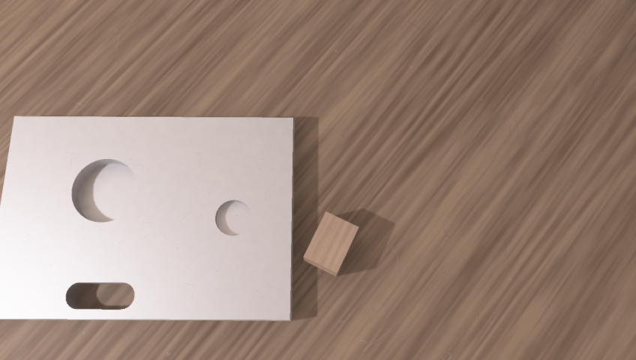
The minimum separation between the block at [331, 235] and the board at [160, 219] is 0.7 centimetres.
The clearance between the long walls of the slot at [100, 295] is 1.6 centimetres.
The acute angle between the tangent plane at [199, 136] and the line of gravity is 90 degrees.
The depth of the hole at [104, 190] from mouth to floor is 1.0 centimetres.
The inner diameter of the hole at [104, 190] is 4.1 centimetres.
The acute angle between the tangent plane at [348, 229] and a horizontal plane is 0 degrees.
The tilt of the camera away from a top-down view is 15 degrees.
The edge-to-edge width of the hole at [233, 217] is 2.2 centimetres.
